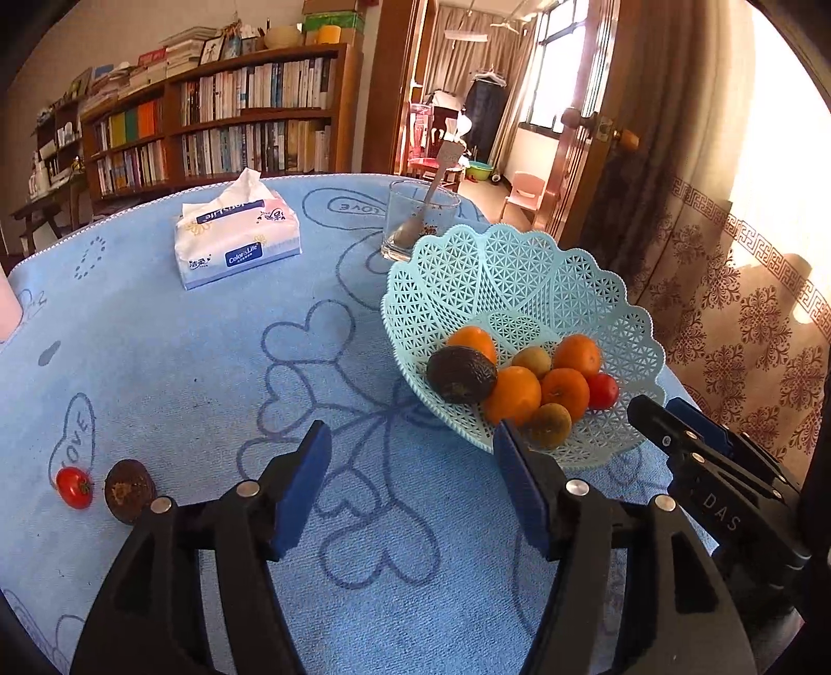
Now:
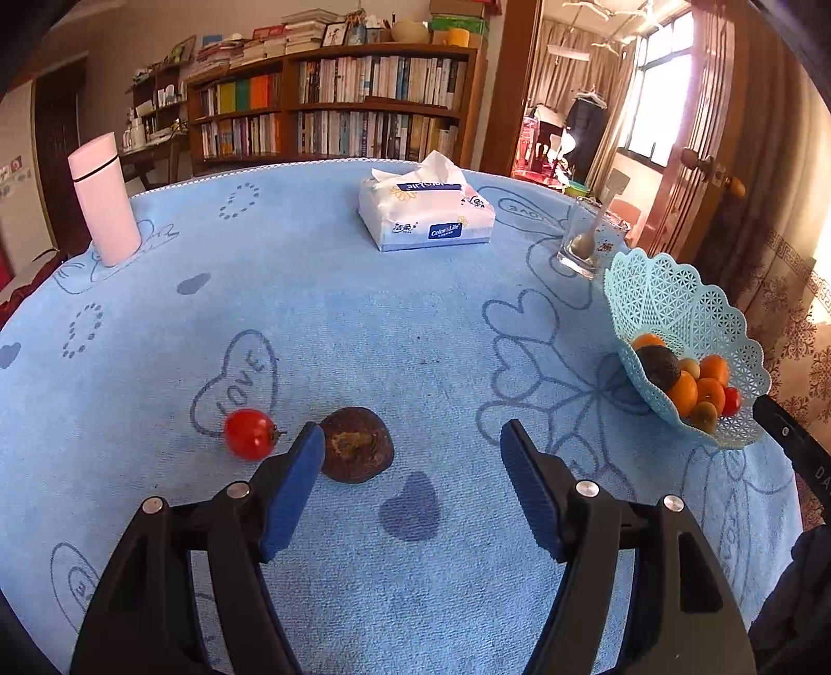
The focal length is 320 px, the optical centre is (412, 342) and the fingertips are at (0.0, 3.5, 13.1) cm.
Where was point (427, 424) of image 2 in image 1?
[193, 468]
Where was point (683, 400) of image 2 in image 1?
[510, 408]
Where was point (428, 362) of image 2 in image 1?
[200, 405]
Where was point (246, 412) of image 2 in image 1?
[68, 470]
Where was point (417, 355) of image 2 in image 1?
[192, 398]
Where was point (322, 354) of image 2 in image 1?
[123, 409]
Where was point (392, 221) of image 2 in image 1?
[185, 260]
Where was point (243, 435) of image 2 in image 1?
[68, 491]
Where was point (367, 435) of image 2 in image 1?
[130, 484]
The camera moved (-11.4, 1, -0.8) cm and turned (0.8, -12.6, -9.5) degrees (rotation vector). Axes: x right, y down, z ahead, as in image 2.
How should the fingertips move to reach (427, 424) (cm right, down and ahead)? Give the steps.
Match in image 1: (193, 468)
Lens distortion: too large to triangulate
Depth by eye ≈ 17.9 cm
Right of the camera = (x - centre x) * depth / focal length = (427 - 412) * 17.9 / 320 = 0.8 cm
Down from the camera = (y - centre y) * depth / focal length = (424 - 342) * 17.9 / 320 = 4.6 cm
From the fingertips = (right, down, depth) - fingertips = (0.8, 4.6, 17.9) - (0.0, 3.5, 13.1) = (0.8, 1.1, 4.8) cm
Between the fingers? no
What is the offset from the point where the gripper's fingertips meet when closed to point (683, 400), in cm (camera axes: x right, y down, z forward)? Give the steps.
Match in image 1: (510, 408)
Lens distortion: too large to triangulate
Depth by eye ≈ 17.4 cm
Right of the camera ≈ 20.6 cm
Down from the camera ≈ 4.4 cm
From the fingertips = (right, down, depth) - fingertips = (20.6, 4.4, 17.4) - (0.0, 3.5, 13.1) = (20.6, 0.9, 4.3) cm
Between the fingers? no
